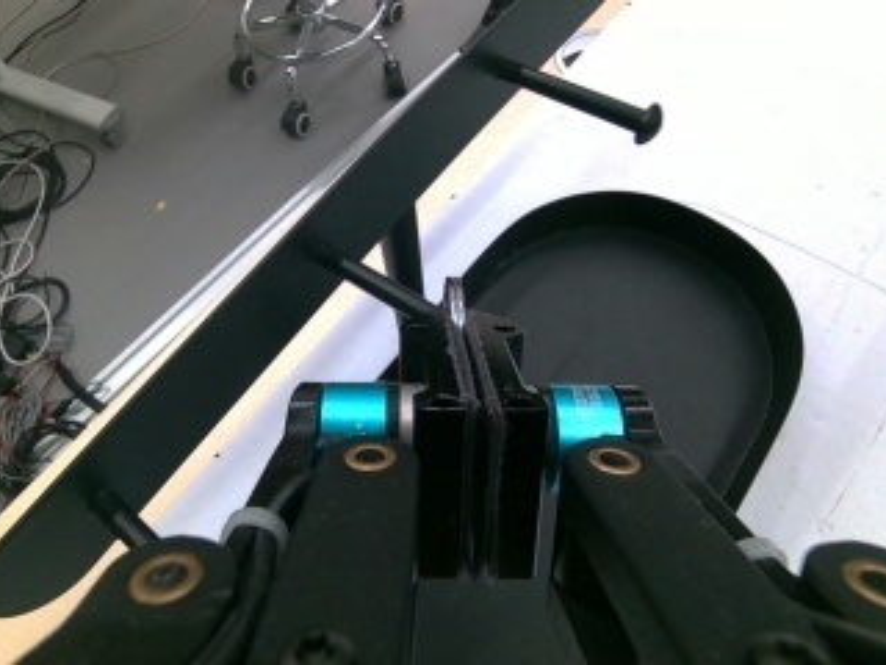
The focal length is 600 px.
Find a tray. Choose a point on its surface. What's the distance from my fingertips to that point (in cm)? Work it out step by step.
Where the fingertips would meet: at (453, 365), depth ≈ 11.2 cm
Tray: at (782, 320), depth ≈ 28.0 cm
Forward = object depth - fingertip depth = 28.0 - 11.2 = 16.8 cm
Right of the fingertips ≈ 17.0 cm
Down from the fingertips ≈ -1.1 cm
Distance = sqrt(forward^2 + right^2 + down^2) = sqrt(16.8^2 + 17.0^2 + (-1.1)^2) = 23.9 cm
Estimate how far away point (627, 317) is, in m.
0.311
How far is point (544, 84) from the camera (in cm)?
14.2
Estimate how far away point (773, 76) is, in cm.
36.7
